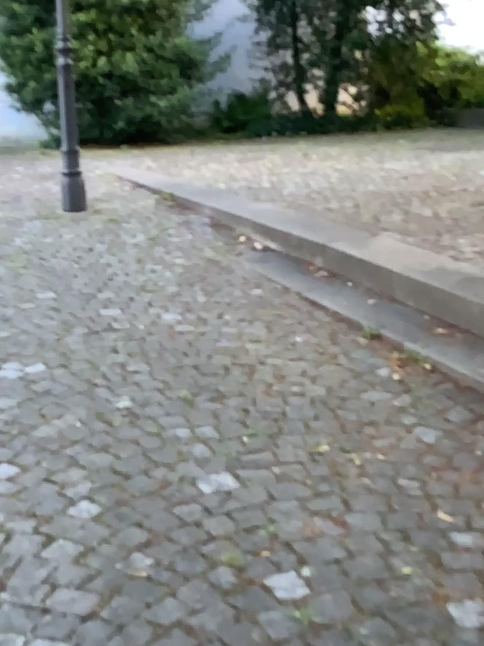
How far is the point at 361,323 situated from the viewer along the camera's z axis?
4.23 m

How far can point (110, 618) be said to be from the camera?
6.79 ft

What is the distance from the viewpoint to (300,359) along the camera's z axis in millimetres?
3766

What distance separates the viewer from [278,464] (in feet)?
9.26

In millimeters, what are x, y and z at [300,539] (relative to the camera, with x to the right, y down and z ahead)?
(144, 543, 2413)

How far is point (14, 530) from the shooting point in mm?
2413

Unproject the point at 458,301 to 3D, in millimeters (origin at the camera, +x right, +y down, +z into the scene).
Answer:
(904, -93, 3948)

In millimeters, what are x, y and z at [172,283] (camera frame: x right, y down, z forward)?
(-369, -206, 4907)

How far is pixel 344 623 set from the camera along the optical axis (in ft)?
6.80

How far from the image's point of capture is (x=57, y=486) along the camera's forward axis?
2650 millimetres

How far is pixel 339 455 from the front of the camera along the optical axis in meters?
2.89

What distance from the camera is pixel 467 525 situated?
2.48m

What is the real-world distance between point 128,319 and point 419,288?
4.34 ft
